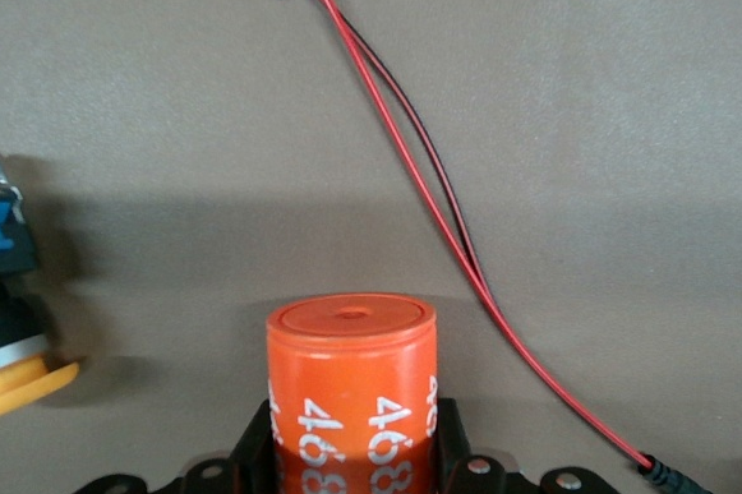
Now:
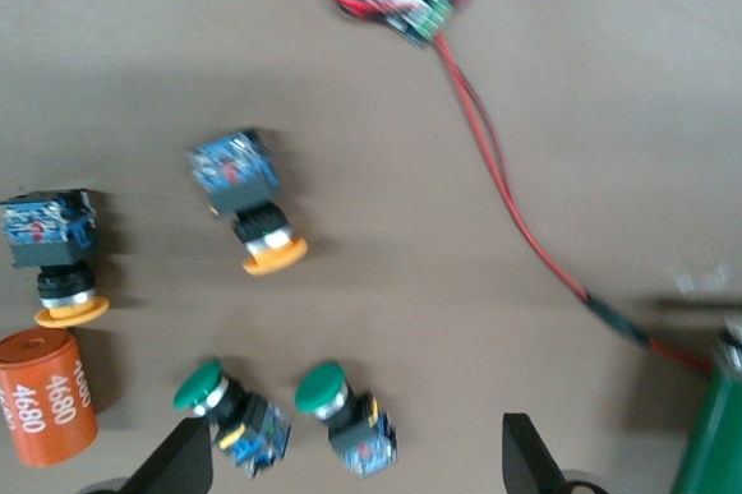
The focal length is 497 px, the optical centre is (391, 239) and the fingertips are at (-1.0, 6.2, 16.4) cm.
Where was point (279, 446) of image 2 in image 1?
out of view
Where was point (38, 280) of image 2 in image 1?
out of view
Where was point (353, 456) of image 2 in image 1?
out of view
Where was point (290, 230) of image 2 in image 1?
[45, 347]
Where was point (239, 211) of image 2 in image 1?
out of view
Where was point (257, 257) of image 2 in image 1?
out of view
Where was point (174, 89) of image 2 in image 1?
out of view
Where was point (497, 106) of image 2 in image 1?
[438, 119]
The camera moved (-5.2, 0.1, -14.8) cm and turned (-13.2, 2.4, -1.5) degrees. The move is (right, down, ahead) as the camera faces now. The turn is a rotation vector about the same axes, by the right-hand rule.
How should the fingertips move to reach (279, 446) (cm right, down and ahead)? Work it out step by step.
Match in image 1: out of view, so can't triangulate
Depth by eye: about 33.9 cm
Right of the camera: about -7.7 cm
Down from the camera: about 14.3 cm
From the fingertips = (right, down, depth) - fingertips = (-7.7, 14.3, 33.9) - (-1.0, 6.2, 16.4) = (-6.7, 8.1, 17.5) cm
Is that point where the fingertips would close? no
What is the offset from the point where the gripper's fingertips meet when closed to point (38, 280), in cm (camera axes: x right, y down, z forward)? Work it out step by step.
Match in image 1: out of view, so can't triangulate
Depth by eye: about 29.2 cm
Right of the camera: about -21.0 cm
Down from the camera: about 2.4 cm
From the fingertips = (right, down, depth) - fingertips = (-21.0, 2.4, 29.2) - (-1.0, 6.2, 16.4) = (-20.0, -3.8, 12.8) cm
Is that point where the fingertips would close? no
